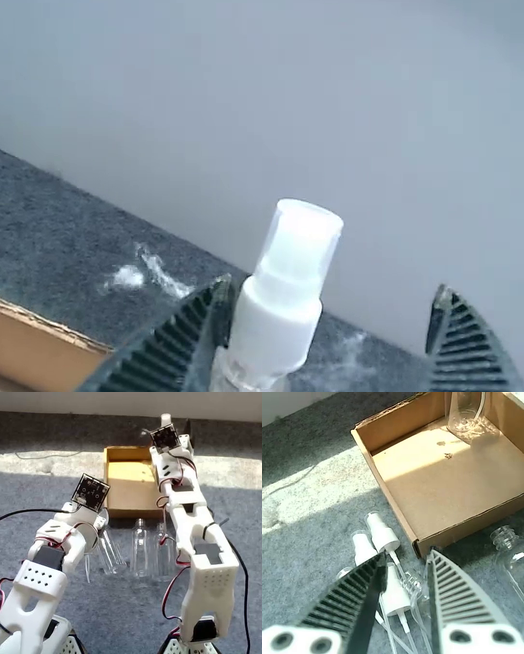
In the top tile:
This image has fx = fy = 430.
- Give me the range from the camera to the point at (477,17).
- approximately 21.2 cm
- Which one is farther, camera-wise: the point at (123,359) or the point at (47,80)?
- the point at (47,80)
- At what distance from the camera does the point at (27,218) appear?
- approximately 26.7 cm
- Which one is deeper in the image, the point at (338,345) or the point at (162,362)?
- the point at (338,345)
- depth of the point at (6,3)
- approximately 26.5 cm
